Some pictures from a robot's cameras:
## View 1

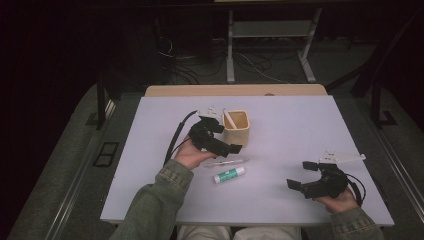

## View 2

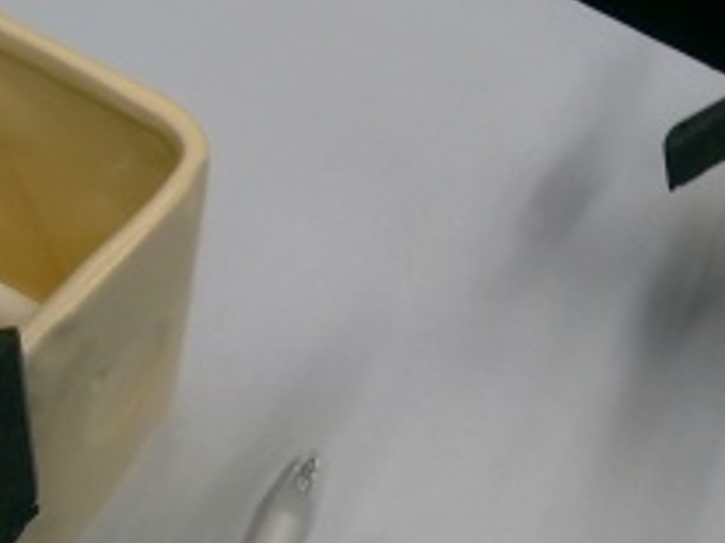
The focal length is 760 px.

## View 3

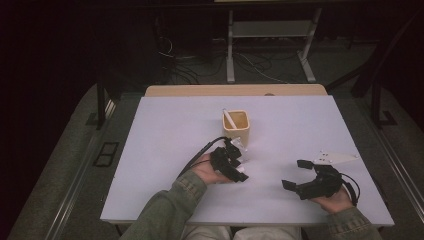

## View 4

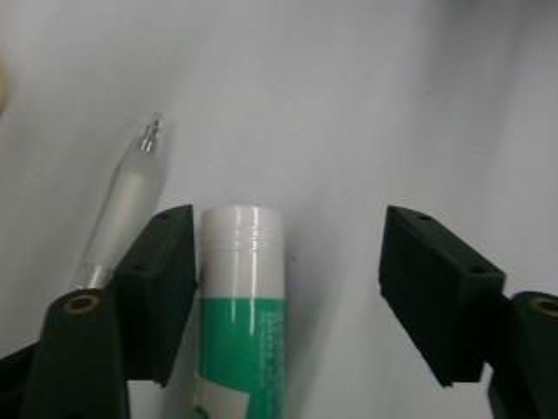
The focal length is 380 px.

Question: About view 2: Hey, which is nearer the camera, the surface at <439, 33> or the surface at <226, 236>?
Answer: That's the surface at <226, 236>.

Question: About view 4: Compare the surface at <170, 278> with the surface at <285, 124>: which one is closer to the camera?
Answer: Pretty sure it's the surface at <170, 278>.

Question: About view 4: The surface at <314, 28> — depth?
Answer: Its depth is about 16.2 centimetres.

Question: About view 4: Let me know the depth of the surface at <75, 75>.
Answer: 13.4 centimetres.

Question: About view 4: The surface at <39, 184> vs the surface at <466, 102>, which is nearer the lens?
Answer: The surface at <39, 184> is nearer the lens.

